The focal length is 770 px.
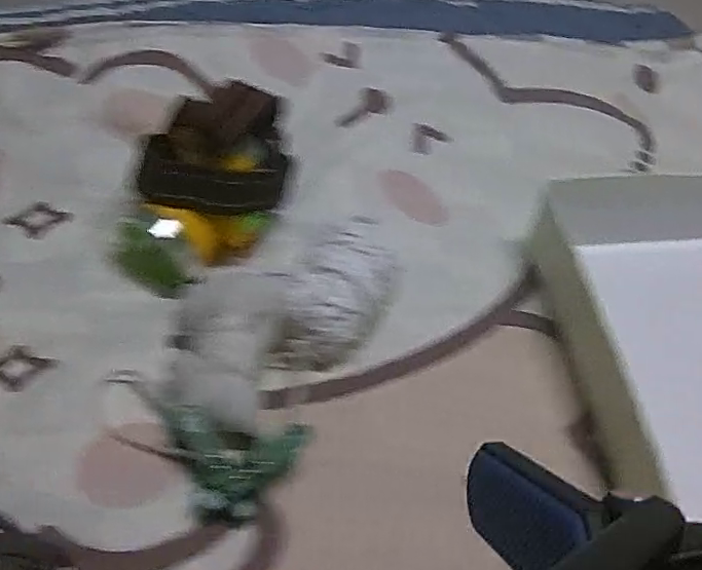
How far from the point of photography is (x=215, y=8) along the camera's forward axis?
52.9 centimetres

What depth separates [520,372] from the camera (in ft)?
1.254

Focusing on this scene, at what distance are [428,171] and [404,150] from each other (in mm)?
21

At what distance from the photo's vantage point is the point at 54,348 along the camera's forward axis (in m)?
0.348

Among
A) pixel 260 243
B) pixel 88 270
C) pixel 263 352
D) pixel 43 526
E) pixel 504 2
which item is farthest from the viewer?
pixel 504 2

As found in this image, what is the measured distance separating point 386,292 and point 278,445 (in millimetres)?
105

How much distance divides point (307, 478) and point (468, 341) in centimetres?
11.6

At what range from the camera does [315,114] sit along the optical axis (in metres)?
0.471

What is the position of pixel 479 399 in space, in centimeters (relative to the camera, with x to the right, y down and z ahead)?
(6.3, 5.5, 36.7)

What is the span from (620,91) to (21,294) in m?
0.452

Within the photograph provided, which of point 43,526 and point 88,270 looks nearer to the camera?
point 43,526

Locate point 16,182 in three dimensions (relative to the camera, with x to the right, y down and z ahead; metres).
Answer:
(-0.192, -0.060, 0.413)

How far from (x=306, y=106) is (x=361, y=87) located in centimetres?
4.2

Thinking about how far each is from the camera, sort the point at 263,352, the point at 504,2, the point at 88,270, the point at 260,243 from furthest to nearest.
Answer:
the point at 504,2 → the point at 260,243 → the point at 88,270 → the point at 263,352

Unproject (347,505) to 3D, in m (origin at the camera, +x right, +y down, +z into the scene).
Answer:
(0.000, 0.094, 0.319)

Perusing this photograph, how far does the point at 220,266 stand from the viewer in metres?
0.401

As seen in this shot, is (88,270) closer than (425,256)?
Yes

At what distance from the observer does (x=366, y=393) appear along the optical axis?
1.181 ft

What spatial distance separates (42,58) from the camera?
457 mm

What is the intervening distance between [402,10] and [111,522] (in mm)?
437

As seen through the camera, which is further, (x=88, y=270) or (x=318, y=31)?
(x=318, y=31)

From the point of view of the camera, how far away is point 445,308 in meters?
0.403

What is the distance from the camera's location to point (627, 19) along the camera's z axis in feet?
2.115
